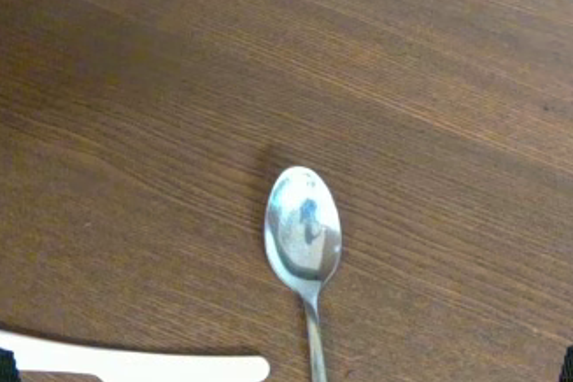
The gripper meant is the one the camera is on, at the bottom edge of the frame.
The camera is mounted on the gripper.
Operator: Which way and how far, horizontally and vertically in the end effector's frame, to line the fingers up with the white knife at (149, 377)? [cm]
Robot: Left: 7.0 cm / down: 13.7 cm.
